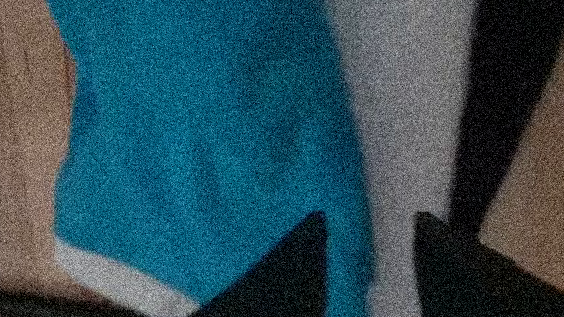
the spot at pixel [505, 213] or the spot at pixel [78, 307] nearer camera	The spot at pixel [505, 213]
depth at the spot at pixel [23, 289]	0.422 meters
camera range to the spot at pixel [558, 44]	0.212 meters
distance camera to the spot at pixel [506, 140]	0.233 meters
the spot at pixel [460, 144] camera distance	0.239 meters
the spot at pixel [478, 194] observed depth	0.245 meters
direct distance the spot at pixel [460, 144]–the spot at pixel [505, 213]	0.052 meters
